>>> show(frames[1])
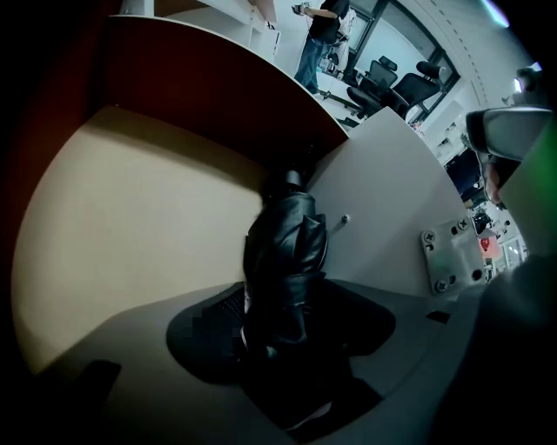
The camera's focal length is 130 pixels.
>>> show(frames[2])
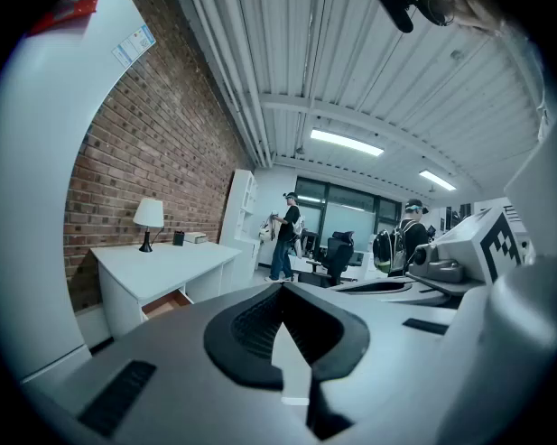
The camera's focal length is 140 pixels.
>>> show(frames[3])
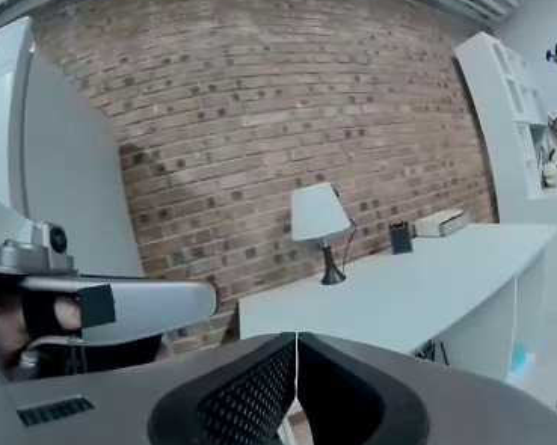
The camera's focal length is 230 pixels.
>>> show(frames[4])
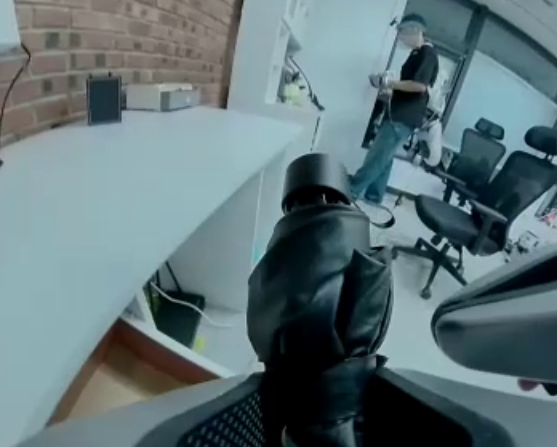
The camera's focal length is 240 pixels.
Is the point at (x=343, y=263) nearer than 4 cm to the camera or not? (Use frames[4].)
no
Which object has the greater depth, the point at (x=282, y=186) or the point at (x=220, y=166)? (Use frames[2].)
Looks like the point at (x=282, y=186).
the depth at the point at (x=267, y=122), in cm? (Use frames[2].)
The camera is 203.5 cm from the point at (x=267, y=122).
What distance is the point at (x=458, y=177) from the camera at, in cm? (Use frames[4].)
221.4 cm or so.
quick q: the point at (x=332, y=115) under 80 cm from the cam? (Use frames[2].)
no
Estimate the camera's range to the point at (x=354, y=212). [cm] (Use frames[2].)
Around 362.3 cm.
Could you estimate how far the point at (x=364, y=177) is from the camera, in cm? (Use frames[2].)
Roughly 327.3 cm from the viewpoint.
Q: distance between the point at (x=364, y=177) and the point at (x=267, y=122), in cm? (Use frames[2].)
Just about 287.1 cm.
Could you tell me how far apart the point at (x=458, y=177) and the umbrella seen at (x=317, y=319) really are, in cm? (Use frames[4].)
About 292.6 cm, straight-line.
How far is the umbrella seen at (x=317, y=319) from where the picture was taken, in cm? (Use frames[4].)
Roughly 8.0 cm from the viewpoint.
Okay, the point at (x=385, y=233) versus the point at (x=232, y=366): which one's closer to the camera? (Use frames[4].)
The point at (x=232, y=366) sits closer.
